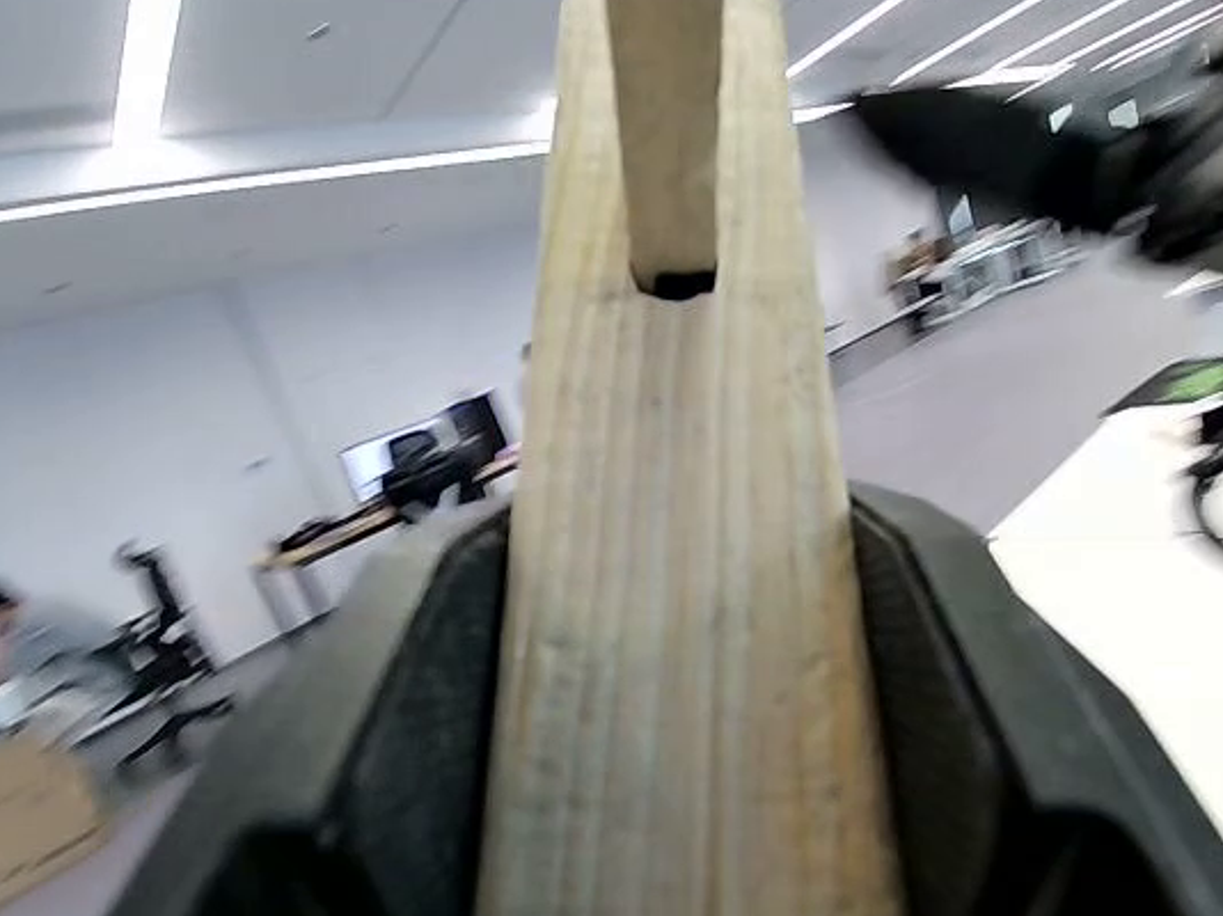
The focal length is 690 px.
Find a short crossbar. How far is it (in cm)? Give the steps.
Location: (663, 79)
Edge pixels: (617, 96), (717, 96)
Size in the image = 717 - 617 = 100 px
Actual size ≈ 1.1 cm
Depth = focal length × actual size / size in the image = 690 × 1.1 / 100 = 7.6 cm
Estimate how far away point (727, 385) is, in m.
0.089
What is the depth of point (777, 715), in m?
0.072
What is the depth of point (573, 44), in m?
0.118
